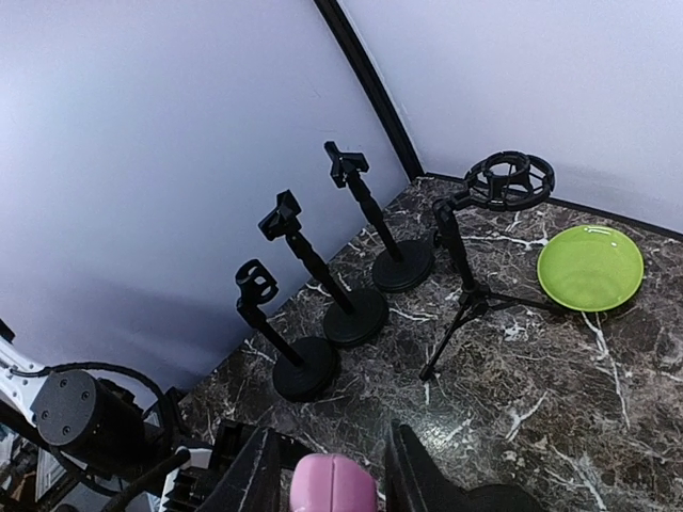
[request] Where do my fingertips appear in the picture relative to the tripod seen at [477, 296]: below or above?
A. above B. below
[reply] B
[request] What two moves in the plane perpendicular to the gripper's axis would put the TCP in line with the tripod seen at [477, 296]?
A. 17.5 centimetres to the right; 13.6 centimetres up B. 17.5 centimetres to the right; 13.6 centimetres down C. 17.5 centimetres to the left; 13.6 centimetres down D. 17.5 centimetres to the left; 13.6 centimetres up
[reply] B
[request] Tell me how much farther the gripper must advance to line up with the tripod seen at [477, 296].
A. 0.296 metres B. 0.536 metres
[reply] A
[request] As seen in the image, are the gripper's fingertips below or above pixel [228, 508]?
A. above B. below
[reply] A
